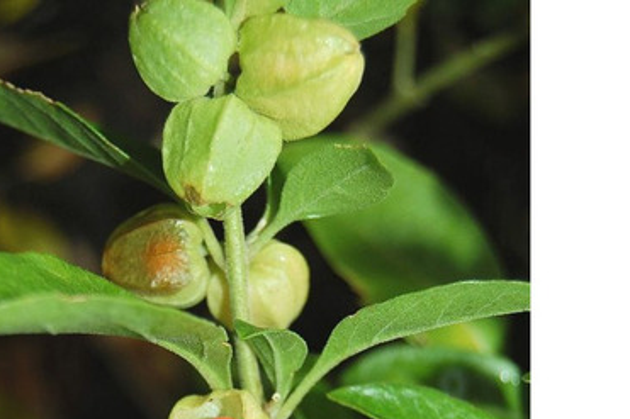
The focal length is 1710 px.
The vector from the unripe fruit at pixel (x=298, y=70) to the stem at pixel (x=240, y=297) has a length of 3cm.
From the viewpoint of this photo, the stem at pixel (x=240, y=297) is 24cm away.
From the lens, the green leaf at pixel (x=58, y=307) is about 20cm away.
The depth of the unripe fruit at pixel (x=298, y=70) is 22cm.
